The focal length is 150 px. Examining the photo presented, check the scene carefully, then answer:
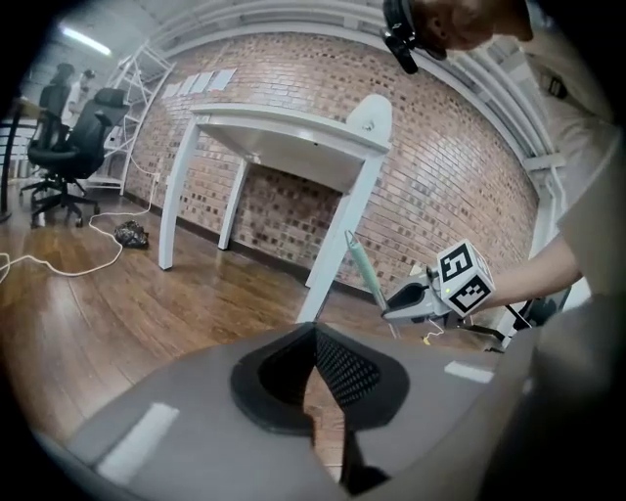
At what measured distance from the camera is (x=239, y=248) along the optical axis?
1.091 m

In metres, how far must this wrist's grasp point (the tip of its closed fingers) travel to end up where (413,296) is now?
0.244

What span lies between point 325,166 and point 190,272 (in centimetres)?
86.1

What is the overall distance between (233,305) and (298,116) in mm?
751

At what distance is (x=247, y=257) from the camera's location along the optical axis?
110.2 centimetres

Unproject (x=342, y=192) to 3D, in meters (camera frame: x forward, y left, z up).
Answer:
(0.900, -0.196, 0.372)

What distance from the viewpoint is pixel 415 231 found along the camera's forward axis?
3.304 ft

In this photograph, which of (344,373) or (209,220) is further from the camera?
(209,220)

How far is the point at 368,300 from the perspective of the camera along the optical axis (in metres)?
1.122

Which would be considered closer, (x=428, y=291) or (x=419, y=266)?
(x=428, y=291)

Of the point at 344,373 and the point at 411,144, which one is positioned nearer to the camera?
the point at 344,373

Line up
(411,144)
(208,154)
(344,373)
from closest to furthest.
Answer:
(344,373) < (411,144) < (208,154)

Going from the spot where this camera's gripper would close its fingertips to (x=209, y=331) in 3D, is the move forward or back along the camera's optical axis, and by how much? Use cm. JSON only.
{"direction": "forward", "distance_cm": 30.1}

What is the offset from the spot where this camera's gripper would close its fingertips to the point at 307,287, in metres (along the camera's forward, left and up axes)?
(0.920, 0.041, -0.210)

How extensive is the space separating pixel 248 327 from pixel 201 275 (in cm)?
40.5

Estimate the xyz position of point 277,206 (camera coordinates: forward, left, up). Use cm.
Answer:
(102.5, 25.2, 31.2)

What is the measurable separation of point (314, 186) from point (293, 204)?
0.625 ft

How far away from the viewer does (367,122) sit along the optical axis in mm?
519

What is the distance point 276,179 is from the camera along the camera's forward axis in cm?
98.6

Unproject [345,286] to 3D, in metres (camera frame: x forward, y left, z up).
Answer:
(1.108, -0.259, -0.279)

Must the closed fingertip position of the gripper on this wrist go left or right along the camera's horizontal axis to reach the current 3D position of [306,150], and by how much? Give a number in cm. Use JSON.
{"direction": "left", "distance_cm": 2.9}

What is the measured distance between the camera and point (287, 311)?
2.275 feet

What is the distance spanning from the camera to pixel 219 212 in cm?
105.4

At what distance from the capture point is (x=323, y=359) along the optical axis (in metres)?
0.092

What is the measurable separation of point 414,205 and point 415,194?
0.092 m

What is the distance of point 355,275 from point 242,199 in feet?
3.417

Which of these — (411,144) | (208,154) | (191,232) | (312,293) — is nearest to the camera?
(312,293)
